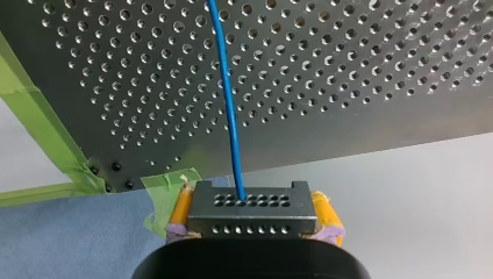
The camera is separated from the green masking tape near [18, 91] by 346 millimeters.
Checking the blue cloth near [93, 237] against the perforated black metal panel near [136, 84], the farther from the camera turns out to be the blue cloth.
